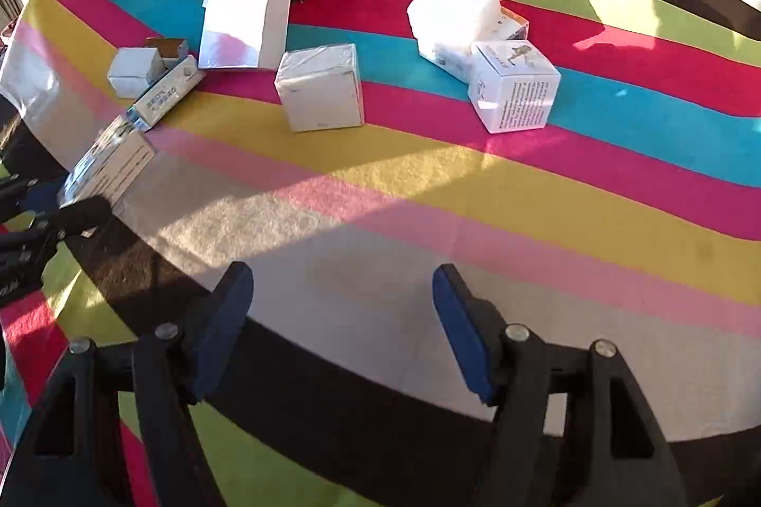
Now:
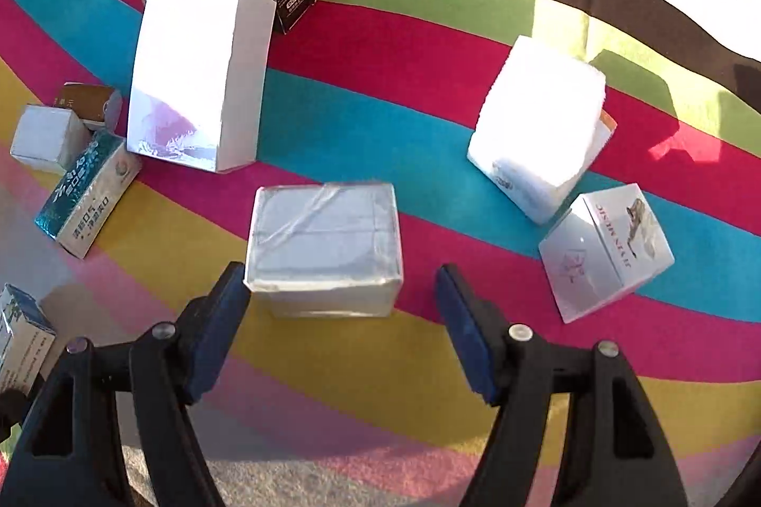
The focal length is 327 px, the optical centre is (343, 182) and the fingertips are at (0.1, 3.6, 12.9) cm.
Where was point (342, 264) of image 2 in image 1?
[324, 69]
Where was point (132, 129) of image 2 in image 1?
[203, 53]
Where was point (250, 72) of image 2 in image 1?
[279, 13]
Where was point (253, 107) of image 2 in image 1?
[282, 33]
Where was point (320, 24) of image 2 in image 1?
out of view
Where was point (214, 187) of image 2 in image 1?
[256, 82]
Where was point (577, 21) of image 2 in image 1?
out of view
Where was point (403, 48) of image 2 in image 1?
[380, 2]
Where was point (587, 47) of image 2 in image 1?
out of view
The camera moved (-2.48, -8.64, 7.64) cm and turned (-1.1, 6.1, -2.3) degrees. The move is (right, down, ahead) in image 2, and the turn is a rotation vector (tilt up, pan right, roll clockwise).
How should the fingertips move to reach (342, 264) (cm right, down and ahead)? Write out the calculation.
Match in image 1: (324, 69)
Lens distortion: small
With the camera's turn undone = (324, 69) rotated by (1.1, -6.1, 2.3) degrees = (293, 59)
Shift in y = 59 - 264 = -205 px
Pixels from centre = 59 - 182 = -123 px
Depth = (focal length * move down - pixels from centre * move ahead) / shift = (327 * (-8.64) - (-123) * 7.64) / (-205) = (-2825.28 - (-939.72)) / (-205) = -1885.56 / (-205) = 9.2 cm
Right of the camera = (x - centre x) * depth / focal length = (342 - 343) * 9.2 / 327 = 0.0 cm
Down from the camera = (y - centre y) * depth / focal length = (264 - 182) * 9.2 / 327 = 2.3 cm
From the fingertips = (right, down, depth) - fingertips = (0.0, 2.3, 9.2) - (0.1, 3.6, 12.9) = (-0.1, -1.3, -3.7) cm
Would the fingertips close on that exact spot? no
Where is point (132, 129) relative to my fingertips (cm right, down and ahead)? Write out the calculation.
Match in image 1: (203, 53)
Lens distortion: too large to triangulate
Estimated depth ≈ 14.3 cm
Right of the camera ≈ -11.0 cm
Down from the camera ≈ -2.8 cm
From the fingertips = (right, down, depth) - fingertips = (-11.0, -2.8, 14.3) - (0.1, 3.6, 12.9) = (-11.1, -6.4, 1.4) cm
Would the fingertips close on that exact spot? no
